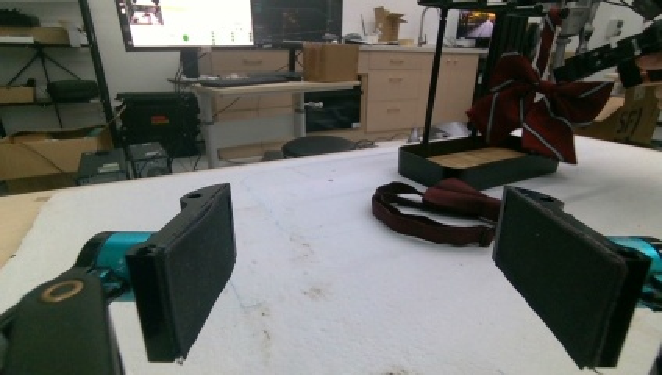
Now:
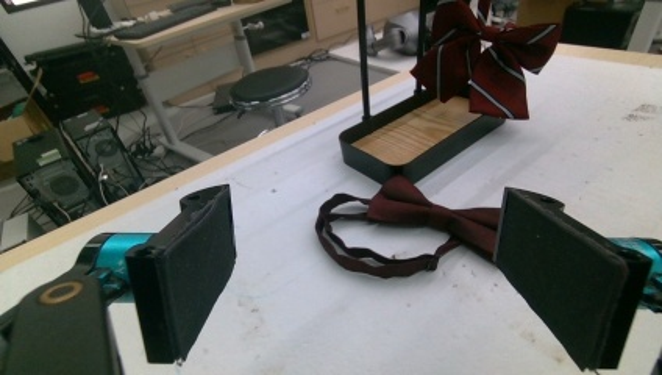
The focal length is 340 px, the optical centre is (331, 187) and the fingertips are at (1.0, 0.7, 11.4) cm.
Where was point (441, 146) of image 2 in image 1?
[495, 165]
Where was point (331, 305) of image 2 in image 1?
[382, 252]
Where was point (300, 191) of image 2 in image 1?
[356, 183]
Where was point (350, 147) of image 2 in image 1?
[408, 156]
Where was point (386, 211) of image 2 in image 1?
[442, 197]
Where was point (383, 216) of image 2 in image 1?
[438, 200]
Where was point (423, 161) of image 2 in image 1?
[478, 176]
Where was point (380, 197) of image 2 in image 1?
[435, 189]
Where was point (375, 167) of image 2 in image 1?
[428, 178]
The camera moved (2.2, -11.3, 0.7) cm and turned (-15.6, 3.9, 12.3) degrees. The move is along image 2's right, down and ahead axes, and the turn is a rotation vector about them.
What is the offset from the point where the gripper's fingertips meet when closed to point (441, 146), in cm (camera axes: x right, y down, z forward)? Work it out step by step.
In image 1: (495, 165)
Lens distortion: small
Without the rotation = (495, 165) rotated by (15.6, -3.9, -12.3) degrees = (459, 36)
Shift in y = 36 - 146 = -110 px
Pixels from centre = 36 - 187 = -151 px
Depth = (focal length · move down - pixels from centre · move ahead) / shift = (340 · (-11.3) - (-151) · 0.7) / (-110) = (-3842 - (-105.7)) / (-110) = -3736.3 / (-110) = 34.0 cm
Right of the camera = (x - centre x) · depth / focal length = (441 - 331) · 34.0 / 340 = 11.0 cm
Down from the camera = (y - centre y) · depth / focal length = (146 - 187) · 34.0 / 340 = -4.1 cm
From the fingertips = (right, down, depth) - fingertips = (11.0, -4.1, 34.0) - (1.0, 0.7, 11.4) = (10.0, -4.8, 22.6) cm
Would closing now pinch that exact spot? no
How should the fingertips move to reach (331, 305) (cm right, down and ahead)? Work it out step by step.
In image 1: (382, 252)
Lens distortion: small
Without the rotation = (382, 252) rotated by (15.6, -3.9, -12.3) degrees = (361, 149)
Shift in y = 149 - 305 = -156 px
Pixels from centre = 149 - 187 = -38 px
Depth = (focal length · move down - pixels from centre · move ahead) / shift = (340 · (-11.3) - (-38) · 0.7) / (-156) = (-3842 - (-26.6)) / (-156) = -3815.4 / (-156) = 24.5 cm
Right of the camera = (x - centre x) · depth / focal length = (331 - 331) · 24.5 / 340 = 0.0 cm
Down from the camera = (y - centre y) · depth / focal length = (305 - 187) · 24.5 / 340 = 8.5 cm
From the fingertips = (right, down, depth) - fingertips = (0.0, 8.5, 24.5) - (1.0, 0.7, 11.4) = (-1.0, 7.8, 13.1) cm
Would closing now pinch that exact spot? no
